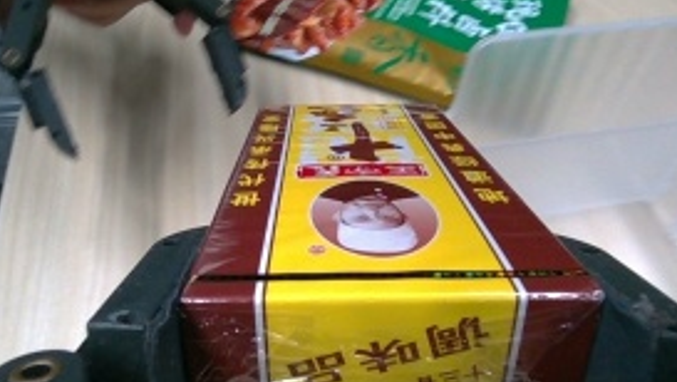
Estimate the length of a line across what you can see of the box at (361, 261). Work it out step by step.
Real size ≈ 5.6 cm
Edges: (196, 264), (573, 258)
Size in pixels = √((573 - 196)² + (264 - 258)²) = 377 px
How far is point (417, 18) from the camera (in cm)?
38.3
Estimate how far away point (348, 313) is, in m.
0.072
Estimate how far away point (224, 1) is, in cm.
26.2
